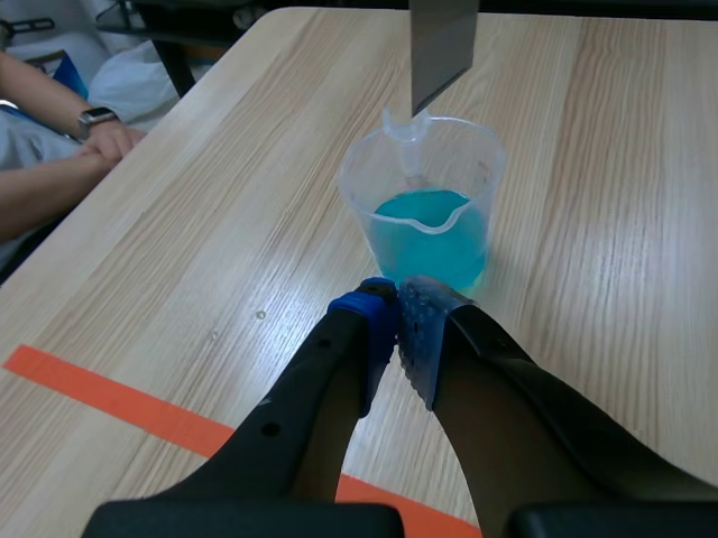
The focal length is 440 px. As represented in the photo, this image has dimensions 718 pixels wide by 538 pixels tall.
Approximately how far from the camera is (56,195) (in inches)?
22.23

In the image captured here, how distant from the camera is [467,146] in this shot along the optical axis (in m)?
0.273

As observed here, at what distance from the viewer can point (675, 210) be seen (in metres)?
0.316

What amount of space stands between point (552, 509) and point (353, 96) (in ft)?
1.508

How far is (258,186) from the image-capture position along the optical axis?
39.1 cm

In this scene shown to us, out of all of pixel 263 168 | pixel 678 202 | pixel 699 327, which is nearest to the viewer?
pixel 699 327

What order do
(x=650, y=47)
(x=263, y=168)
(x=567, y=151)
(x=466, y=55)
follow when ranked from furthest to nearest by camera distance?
(x=650, y=47), (x=263, y=168), (x=567, y=151), (x=466, y=55)

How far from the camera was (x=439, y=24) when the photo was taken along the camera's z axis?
176 mm

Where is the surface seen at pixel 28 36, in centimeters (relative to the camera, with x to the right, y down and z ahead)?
(-148.7, -107.7, 194.7)

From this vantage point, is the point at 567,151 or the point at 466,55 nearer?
the point at 466,55

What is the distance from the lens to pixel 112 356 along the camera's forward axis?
0.307m

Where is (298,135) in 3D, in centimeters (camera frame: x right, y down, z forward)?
(-6.2, -13.8, 42.7)

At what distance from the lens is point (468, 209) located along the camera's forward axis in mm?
230

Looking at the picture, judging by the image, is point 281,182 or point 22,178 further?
point 22,178

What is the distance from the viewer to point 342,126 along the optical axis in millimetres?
426

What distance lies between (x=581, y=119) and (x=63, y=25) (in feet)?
7.861

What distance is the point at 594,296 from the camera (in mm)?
285

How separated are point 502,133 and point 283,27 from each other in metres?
0.347

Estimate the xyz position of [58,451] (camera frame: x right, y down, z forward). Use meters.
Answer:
(-0.189, 0.108, 0.272)

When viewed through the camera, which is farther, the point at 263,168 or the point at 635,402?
the point at 263,168

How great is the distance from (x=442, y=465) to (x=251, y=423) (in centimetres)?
20.1

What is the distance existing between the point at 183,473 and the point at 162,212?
0.231 m

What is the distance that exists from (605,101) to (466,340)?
40.8 centimetres
